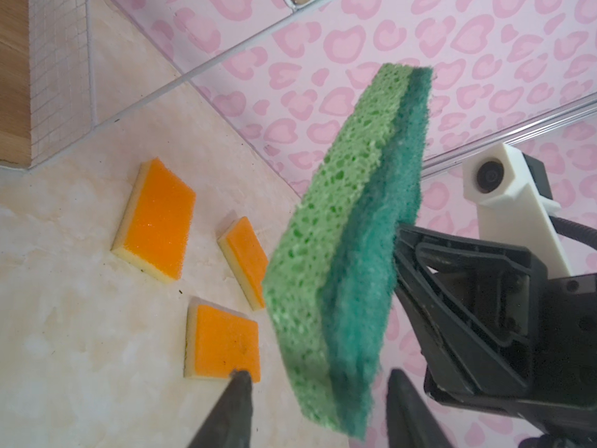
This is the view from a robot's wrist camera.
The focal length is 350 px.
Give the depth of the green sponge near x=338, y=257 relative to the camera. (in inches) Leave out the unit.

3.3

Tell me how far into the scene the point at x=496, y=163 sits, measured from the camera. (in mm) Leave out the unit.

211

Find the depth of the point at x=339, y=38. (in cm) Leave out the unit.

55.7

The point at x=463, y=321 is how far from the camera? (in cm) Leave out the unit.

15.0

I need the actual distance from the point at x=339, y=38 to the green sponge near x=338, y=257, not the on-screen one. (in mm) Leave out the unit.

563

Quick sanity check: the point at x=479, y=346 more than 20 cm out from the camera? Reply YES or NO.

NO

